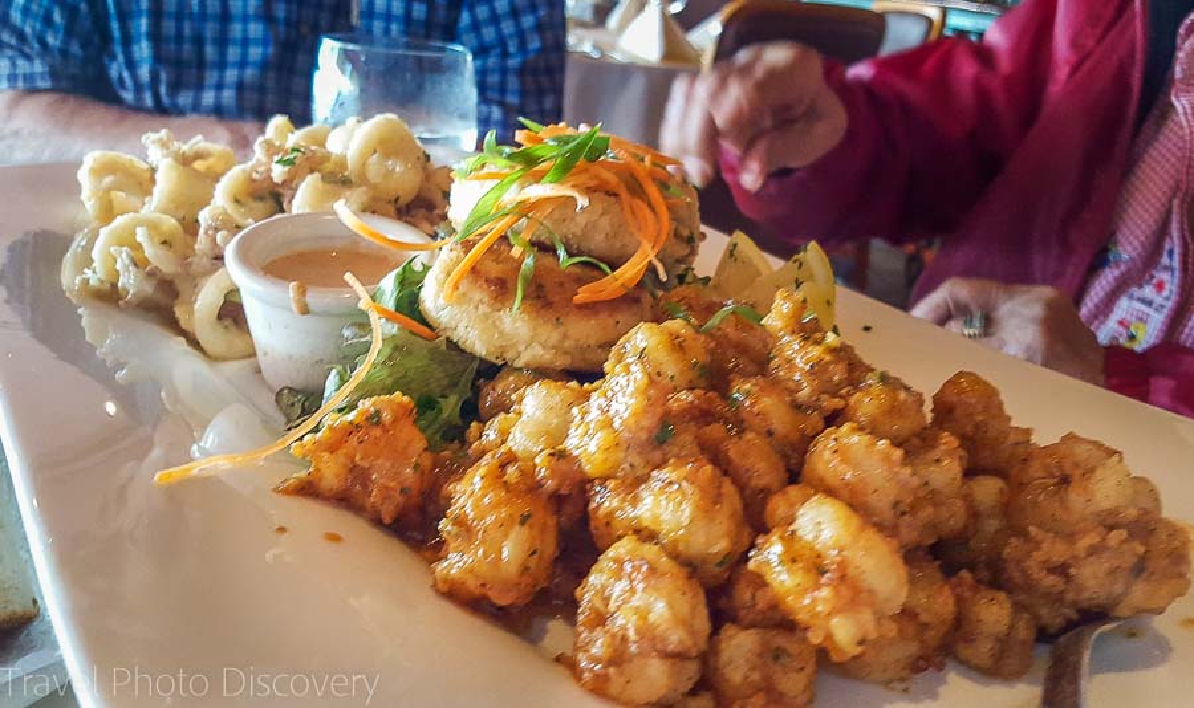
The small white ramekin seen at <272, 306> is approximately five centimetres in width.
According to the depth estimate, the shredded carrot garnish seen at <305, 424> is thirty centimetres from the camera.
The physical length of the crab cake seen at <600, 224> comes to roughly seven centimetres.
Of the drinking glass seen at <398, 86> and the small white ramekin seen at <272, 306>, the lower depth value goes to the small white ramekin.
